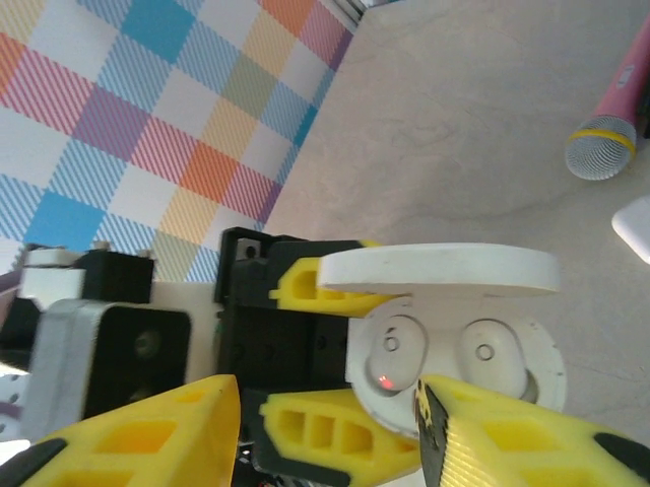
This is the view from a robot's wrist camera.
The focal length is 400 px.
### From the camera's view, to sweep the pink microphone away from the gripper, do you sweep to the left?
no

### If the two vertical halves of the frame changed places, would the pink microphone be found to the left of the centre line?
yes

### Stretching a string straight from the camera to each, which of the white earbud @ (398,350) or the pink microphone needs less string?
the white earbud

